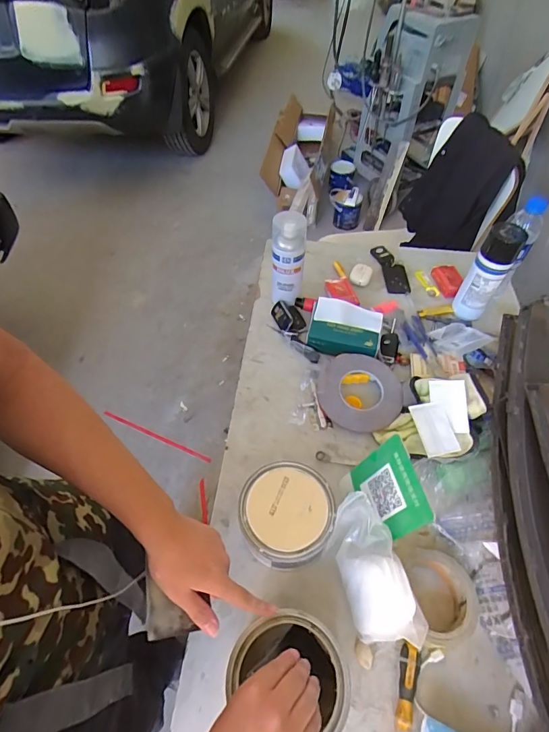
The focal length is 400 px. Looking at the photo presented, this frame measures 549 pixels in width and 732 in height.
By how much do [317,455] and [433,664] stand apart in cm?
30.1

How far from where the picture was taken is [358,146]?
228.5cm

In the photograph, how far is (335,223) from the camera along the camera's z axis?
216.1 cm

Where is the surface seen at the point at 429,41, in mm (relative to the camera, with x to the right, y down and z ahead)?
(719, -1501, 1839)

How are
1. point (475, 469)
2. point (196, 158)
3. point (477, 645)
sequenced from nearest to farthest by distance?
point (477, 645) → point (475, 469) → point (196, 158)

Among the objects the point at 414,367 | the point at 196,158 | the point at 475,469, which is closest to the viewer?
the point at 475,469

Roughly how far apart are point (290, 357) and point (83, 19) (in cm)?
201.0

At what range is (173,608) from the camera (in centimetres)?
44.0

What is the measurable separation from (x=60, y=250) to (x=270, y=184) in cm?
110.1

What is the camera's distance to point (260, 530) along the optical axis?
52.1 centimetres

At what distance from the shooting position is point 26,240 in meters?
1.890

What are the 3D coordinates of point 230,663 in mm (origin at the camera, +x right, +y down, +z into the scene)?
(-49, 338, 452)

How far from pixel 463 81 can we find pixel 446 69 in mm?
118

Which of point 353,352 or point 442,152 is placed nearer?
point 353,352

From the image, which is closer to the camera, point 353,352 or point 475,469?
point 475,469

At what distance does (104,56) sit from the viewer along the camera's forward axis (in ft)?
6.008

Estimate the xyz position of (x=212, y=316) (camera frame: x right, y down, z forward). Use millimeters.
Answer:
(-278, -224, 1795)

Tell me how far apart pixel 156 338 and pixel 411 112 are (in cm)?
153.4

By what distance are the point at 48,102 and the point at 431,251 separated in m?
1.977

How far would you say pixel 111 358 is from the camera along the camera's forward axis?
161.9cm

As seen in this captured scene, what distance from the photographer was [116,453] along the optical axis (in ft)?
1.422

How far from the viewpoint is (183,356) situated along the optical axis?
1646 mm

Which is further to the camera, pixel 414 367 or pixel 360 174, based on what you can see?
pixel 360 174
